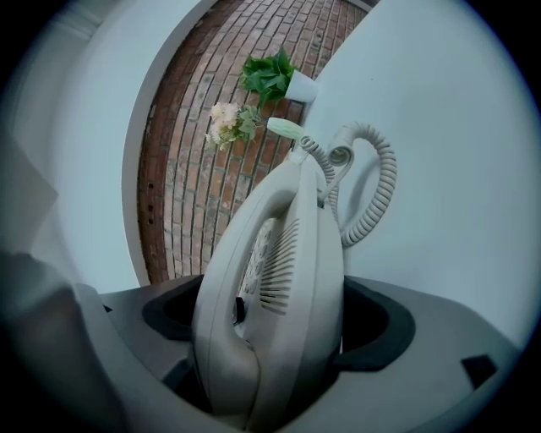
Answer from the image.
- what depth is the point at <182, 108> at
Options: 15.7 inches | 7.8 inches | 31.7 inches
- 15.7 inches
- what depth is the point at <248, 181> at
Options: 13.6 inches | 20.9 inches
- 20.9 inches
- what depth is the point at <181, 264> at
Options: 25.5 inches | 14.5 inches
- 25.5 inches
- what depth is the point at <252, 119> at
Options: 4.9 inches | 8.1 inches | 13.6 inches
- 13.6 inches
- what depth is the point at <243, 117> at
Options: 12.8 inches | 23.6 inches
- 12.8 inches
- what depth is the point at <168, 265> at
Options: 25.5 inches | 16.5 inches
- 25.5 inches
